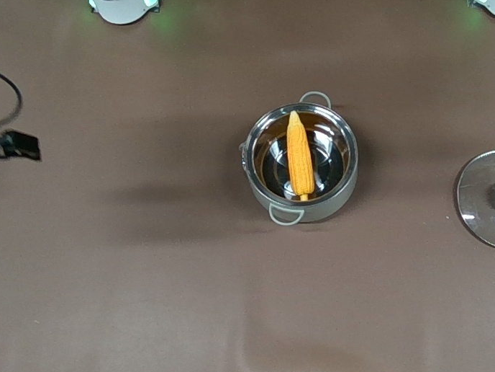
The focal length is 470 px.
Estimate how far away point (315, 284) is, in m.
1.035
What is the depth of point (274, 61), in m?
1.232
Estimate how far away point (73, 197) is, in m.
1.120
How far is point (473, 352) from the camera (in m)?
0.979
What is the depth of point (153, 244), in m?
1.075
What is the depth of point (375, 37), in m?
1.248
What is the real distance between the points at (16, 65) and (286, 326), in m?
0.972
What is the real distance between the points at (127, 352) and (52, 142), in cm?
54.4
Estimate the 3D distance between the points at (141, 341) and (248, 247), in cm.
29.5
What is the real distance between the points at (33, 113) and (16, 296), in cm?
44.7
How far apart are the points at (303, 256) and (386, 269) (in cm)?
18.6
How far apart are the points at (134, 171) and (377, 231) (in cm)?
59.5
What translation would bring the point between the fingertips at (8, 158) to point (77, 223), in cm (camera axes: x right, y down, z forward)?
-4.9, 14.0, 32.2
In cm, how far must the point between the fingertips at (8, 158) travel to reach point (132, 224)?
35.7
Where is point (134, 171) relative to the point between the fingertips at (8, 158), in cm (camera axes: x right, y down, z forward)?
6.4, 2.1, 36.9
